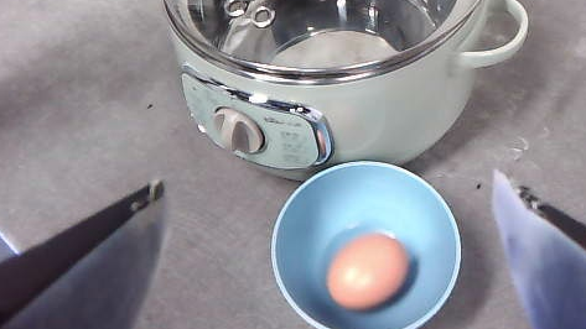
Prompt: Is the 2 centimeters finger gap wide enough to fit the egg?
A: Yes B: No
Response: B

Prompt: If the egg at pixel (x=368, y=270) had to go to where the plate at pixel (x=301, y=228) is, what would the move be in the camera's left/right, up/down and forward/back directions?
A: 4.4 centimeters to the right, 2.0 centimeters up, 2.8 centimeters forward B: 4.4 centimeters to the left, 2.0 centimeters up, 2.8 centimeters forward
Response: B

